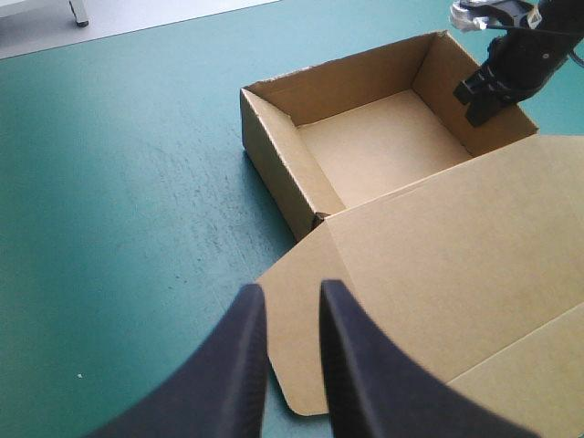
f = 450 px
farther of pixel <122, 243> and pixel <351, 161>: pixel <351, 161>
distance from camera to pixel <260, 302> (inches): 4
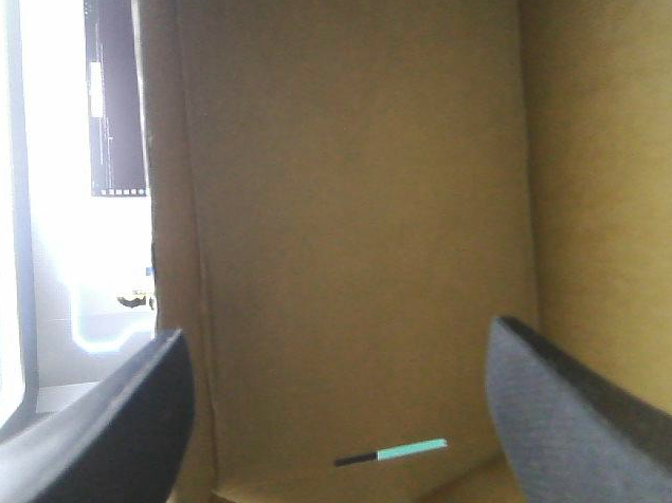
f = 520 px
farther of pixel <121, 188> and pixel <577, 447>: pixel <121, 188>
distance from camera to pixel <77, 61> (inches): 198
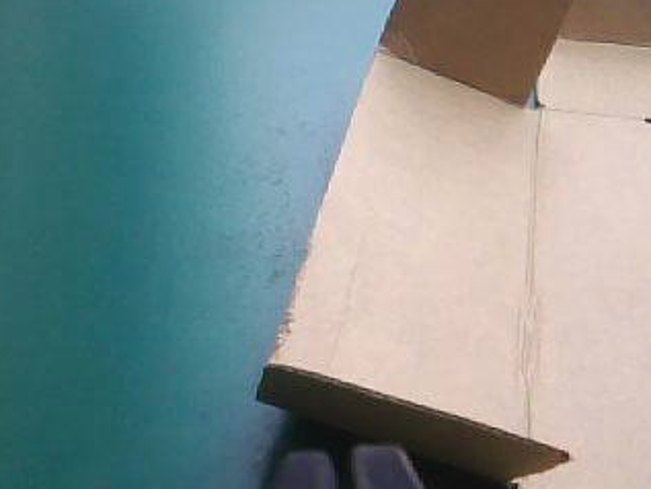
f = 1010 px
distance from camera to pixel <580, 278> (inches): 18
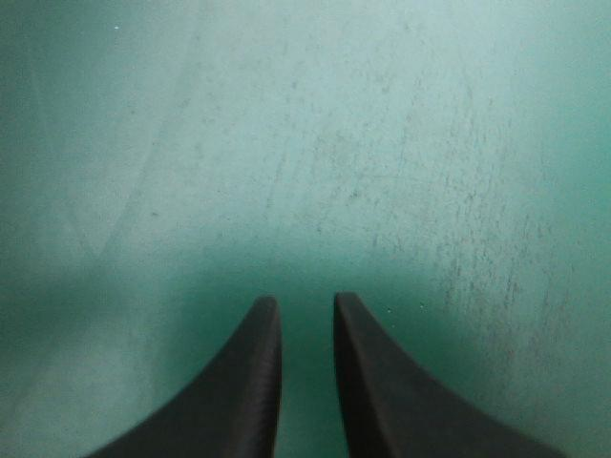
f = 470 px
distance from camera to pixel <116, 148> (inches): 9
